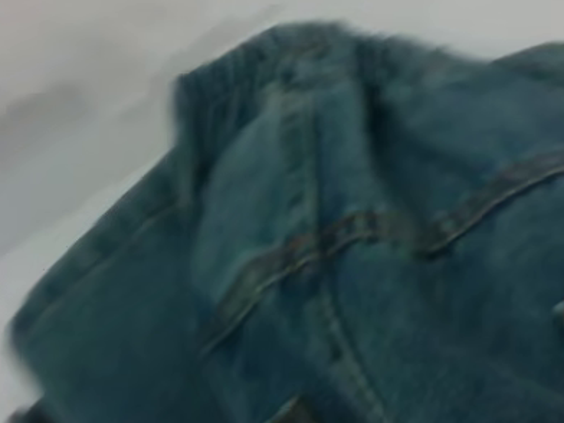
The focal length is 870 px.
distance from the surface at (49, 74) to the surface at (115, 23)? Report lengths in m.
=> The distance is about 0.047 m.
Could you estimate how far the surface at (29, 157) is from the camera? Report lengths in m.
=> Roughly 0.451 m.
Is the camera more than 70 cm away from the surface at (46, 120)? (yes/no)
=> no
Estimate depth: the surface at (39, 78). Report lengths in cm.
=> The camera is 50.1 cm from the surface at (39, 78).
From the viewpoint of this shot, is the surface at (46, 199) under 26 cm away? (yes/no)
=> no
